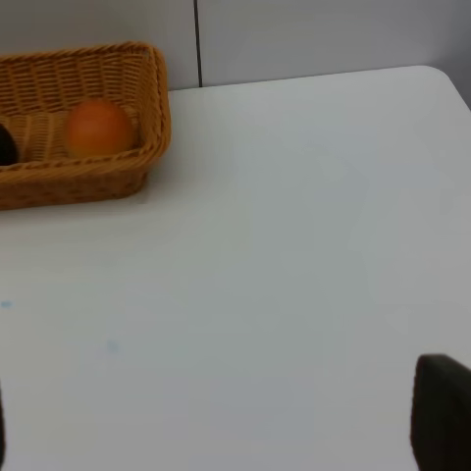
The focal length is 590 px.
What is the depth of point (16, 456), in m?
0.389
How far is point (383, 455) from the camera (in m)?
0.371
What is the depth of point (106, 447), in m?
0.388
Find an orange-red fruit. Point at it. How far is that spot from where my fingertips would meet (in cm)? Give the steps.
Where the fingertips would meet: at (209, 391), depth ~ 12.0 cm
Orange-red fruit: at (100, 130), depth ~ 54.1 cm
Ahead = object depth - fingertip depth = 54.1 - 12.0 = 42.1 cm
Right of the fingertips ~ -8.3 cm
Down from the fingertips ~ -13.1 cm
Distance = sqrt(ahead**2 + right**2 + down**2) = sqrt(42.1**2 + (-8.3)**2 + (-13.1)**2) = 44.9 cm
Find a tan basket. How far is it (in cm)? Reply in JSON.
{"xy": [27, 90], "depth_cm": 62.9}
